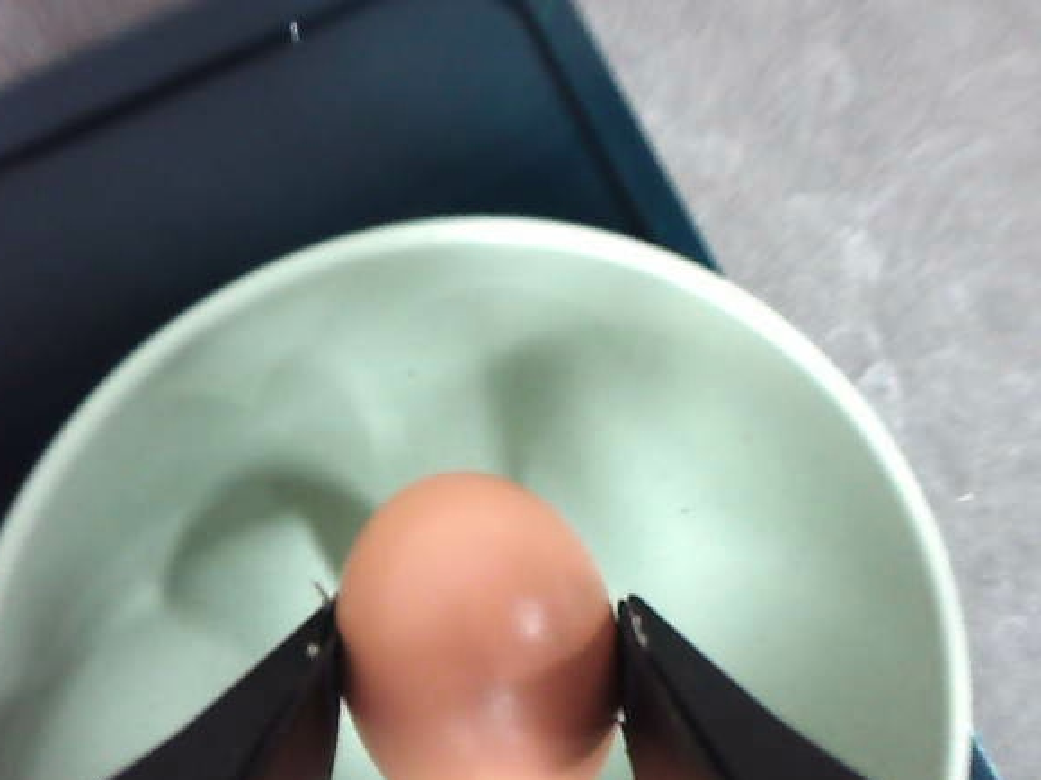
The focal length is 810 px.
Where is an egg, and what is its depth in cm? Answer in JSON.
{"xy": [479, 637], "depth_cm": 10.3}
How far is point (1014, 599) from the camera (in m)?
0.192
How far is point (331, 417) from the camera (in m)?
0.156
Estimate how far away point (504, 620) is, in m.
0.104
